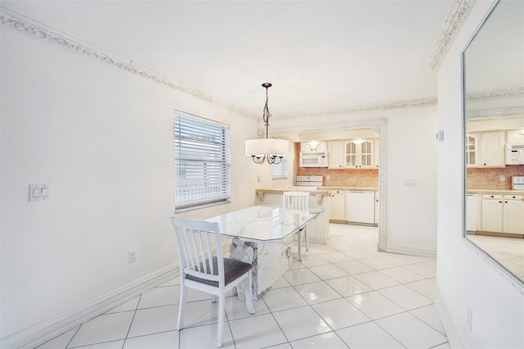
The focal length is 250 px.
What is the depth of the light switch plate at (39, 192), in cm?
176.5
